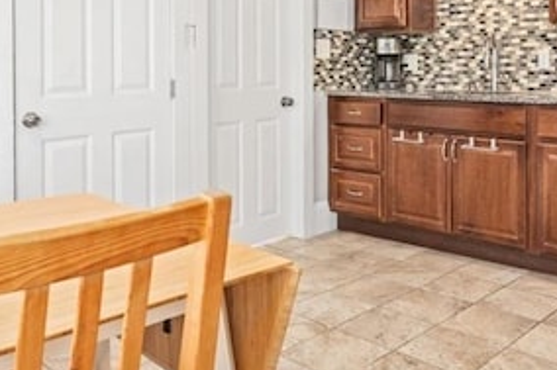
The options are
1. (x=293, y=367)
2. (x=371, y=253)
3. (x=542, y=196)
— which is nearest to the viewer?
(x=293, y=367)

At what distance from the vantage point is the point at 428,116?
3.56 meters

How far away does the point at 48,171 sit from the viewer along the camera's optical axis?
2.92 metres

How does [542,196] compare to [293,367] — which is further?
[542,196]

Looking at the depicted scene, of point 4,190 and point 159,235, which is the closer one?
point 159,235

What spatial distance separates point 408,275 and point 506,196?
68cm

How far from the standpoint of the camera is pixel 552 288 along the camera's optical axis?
10.0 feet

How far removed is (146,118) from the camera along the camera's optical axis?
3213mm

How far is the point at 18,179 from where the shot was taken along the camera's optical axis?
2.82 meters

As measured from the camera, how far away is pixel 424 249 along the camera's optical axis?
3771mm

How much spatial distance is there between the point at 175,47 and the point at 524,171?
197 centimetres

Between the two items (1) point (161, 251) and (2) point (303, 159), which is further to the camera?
(2) point (303, 159)

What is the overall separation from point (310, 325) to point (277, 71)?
1784 mm

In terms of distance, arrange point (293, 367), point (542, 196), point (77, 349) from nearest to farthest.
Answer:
1. point (77, 349)
2. point (293, 367)
3. point (542, 196)

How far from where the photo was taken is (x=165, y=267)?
1.19 metres

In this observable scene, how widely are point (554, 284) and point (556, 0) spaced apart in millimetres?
1532

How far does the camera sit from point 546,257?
10.6 feet

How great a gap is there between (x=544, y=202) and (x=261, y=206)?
1.70 m

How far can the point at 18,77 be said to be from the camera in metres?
2.74

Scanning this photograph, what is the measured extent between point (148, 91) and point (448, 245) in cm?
195

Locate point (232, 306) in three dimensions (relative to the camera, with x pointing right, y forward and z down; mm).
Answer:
(-87, 1289, 237)

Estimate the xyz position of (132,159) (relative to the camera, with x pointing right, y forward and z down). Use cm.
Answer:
(-73, 320, -14)

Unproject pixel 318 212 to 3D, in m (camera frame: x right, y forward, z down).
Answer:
(0.28, 4.19, 0.17)
